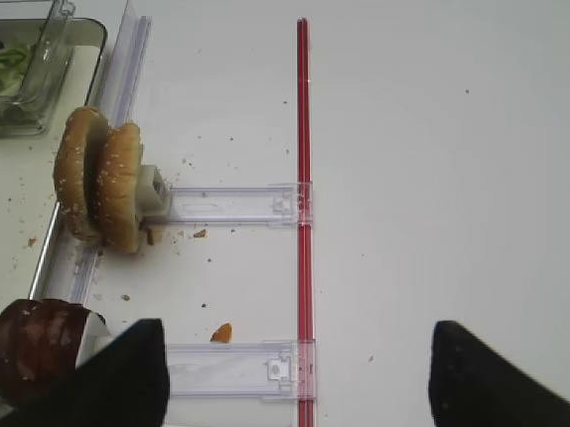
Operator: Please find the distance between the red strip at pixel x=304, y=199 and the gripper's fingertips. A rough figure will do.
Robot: About 28 centimeters
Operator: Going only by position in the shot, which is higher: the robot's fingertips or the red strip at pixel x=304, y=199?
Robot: The red strip at pixel x=304, y=199
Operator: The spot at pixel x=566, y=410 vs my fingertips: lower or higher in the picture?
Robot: Lower
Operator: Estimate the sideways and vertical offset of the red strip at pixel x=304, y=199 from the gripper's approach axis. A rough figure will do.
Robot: Right 1 centimeter, down 5 centimeters
